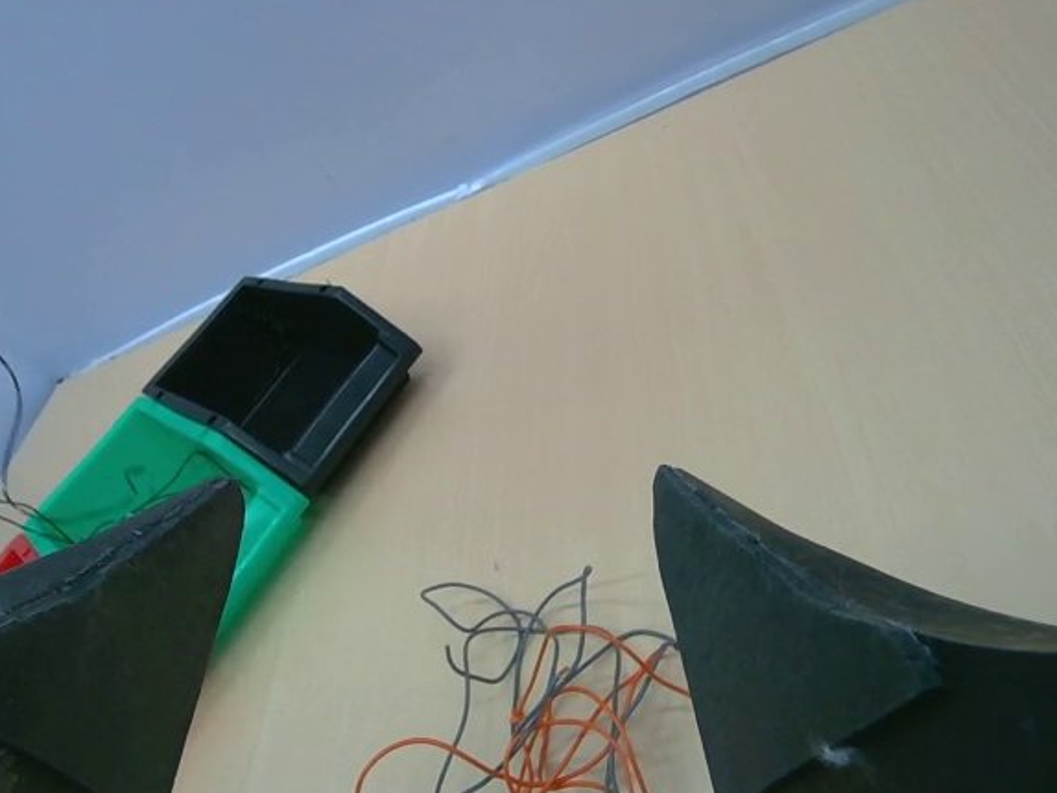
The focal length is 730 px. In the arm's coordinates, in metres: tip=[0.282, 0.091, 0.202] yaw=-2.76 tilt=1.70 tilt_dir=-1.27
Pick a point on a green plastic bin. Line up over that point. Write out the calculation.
Green plastic bin: pixel (157, 454)
Going straight down, the gripper lands at: (730, 787)
Offset right in the image ≈ -0.333 m
Offset up in the image ≈ 0.275 m
Image right, in the arm's axes = (cos(yaw), sin(yaw)) = (cos(-2.76), sin(-2.76)) = (-0.928, -0.372)
Image up, in the arm's axes = (-sin(yaw), cos(yaw)) = (0.372, -0.928)
Move = offset right × image right + offset up × image up = -0.333 × (-0.928, -0.372) + 0.275 × (0.372, -0.928) = (0.411, -0.131) m
Goal = tip + move = (0.282, 0.091) + (0.411, -0.131) = (0.693, -0.040) m
Length of the move = √(0.411² + (-0.131)²) = 0.431 m
Lined up to begin with (within 0.02 m)? 0.431 ≥ 0.02, so no
